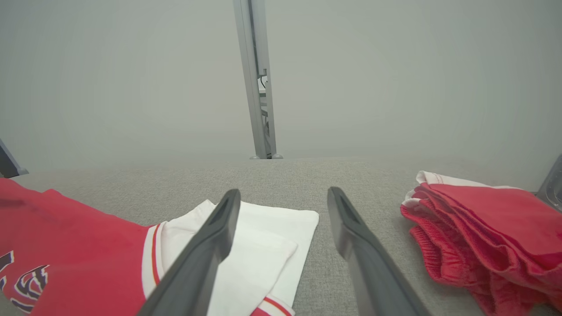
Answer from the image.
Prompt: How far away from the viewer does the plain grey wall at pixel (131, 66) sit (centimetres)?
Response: 59.7 cm

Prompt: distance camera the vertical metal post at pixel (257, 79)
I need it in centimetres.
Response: 60.5 cm

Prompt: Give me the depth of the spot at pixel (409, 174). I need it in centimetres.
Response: 33.1 cm

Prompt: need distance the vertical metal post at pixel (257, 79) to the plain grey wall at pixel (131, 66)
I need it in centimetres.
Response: 35.2 cm

